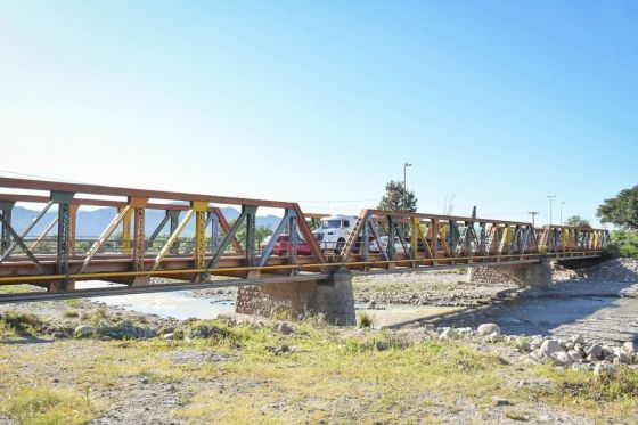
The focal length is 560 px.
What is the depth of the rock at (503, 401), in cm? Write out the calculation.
Opposite edges: (492, 400), (510, 400)
Real span: about 28.2 cm
Span in pixels = 510 - 492 = 18 px
Depth = focal length * real span / span in pixels = 560 * 28.2 / 18 = 877.3 cm
